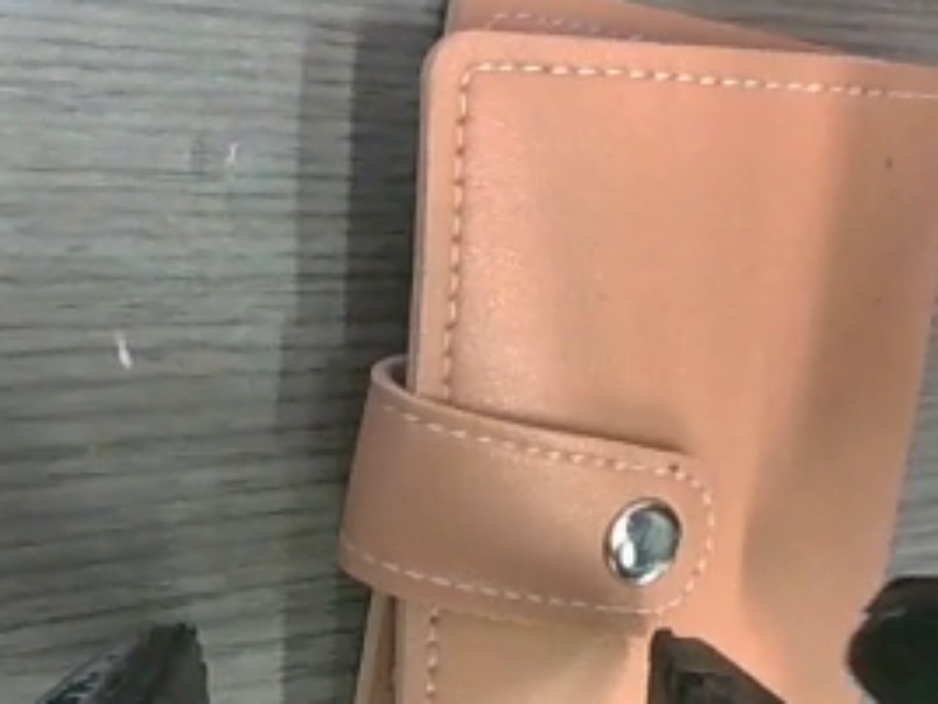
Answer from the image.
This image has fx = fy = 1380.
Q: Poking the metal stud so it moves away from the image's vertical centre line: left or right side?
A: left
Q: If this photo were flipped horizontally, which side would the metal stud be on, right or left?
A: left
